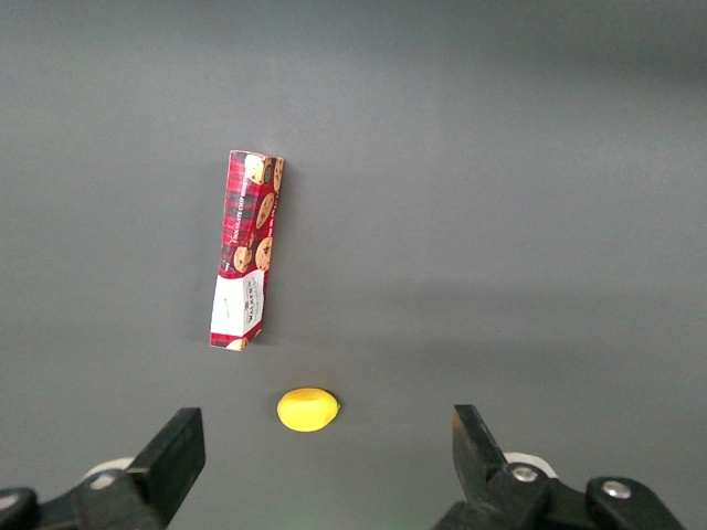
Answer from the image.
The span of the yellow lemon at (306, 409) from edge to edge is 5.5 centimetres.
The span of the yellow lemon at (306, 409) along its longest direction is 8.2 centimetres.
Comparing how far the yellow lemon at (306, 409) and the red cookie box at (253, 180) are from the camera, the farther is the yellow lemon.
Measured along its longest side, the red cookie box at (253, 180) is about 22.8 centimetres.
